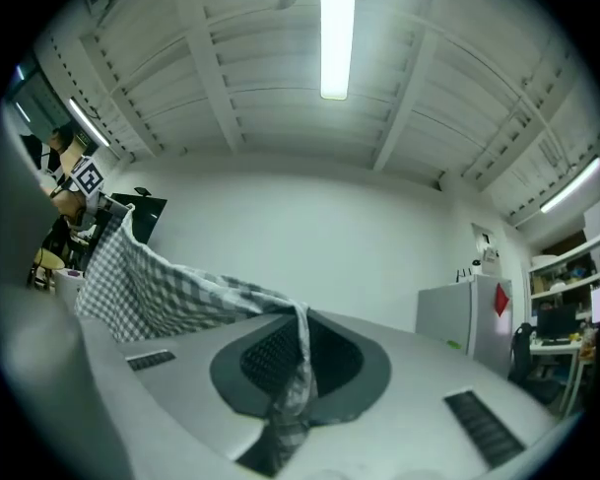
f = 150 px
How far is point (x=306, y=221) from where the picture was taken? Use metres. Roughly 1.238 m.
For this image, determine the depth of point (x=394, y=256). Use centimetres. Roughly 108.4 cm.
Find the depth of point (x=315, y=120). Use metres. Roughly 1.243 m.
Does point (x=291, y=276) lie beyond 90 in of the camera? No.
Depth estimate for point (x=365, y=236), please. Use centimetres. Roughly 116.7 cm.
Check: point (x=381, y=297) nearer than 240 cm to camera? Yes.
